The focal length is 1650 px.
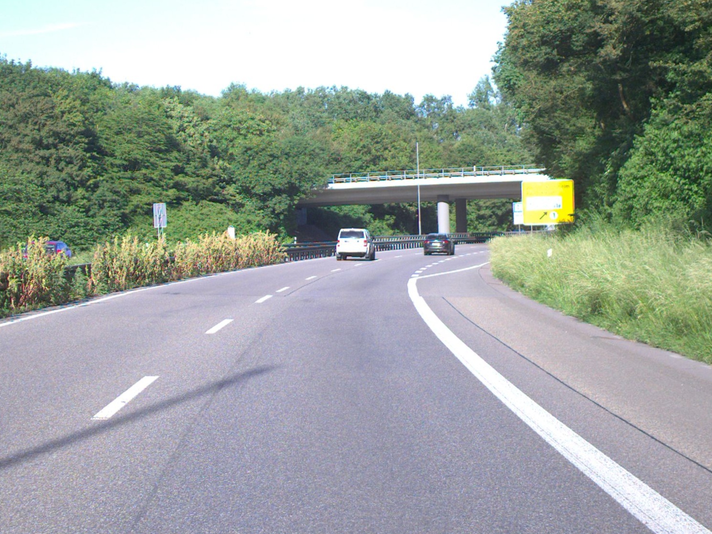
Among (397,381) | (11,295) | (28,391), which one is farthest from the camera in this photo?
(11,295)

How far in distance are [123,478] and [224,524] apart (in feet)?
5.49

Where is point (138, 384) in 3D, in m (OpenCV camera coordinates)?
(-2.21, 1.18, 16.70)

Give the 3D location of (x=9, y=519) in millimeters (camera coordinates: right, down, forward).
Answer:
(-1857, 1347, 8820)

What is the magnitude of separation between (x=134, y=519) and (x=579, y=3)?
4921 cm

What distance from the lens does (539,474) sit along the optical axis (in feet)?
35.0

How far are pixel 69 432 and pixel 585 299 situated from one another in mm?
21902

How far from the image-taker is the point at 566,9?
56667 mm

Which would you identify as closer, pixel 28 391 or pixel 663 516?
pixel 663 516

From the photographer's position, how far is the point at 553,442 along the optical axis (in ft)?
40.6

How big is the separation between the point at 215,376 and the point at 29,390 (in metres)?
2.23

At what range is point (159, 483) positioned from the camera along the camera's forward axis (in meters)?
10.1

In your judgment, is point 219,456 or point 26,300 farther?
point 26,300

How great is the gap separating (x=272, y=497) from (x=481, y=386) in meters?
7.32

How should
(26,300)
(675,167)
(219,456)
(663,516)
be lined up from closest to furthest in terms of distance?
(663,516)
(219,456)
(26,300)
(675,167)

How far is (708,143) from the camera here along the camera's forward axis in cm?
4252

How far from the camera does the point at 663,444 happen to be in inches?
482

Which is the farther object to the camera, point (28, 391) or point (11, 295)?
point (11, 295)

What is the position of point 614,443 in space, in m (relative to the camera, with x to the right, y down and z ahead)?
(1.91, 1.30, 12.26)

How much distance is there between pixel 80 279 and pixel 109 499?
2882cm

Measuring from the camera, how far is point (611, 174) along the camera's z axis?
222 ft

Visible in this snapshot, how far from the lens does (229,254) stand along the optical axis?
62.3m

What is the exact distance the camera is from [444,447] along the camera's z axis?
11963 mm
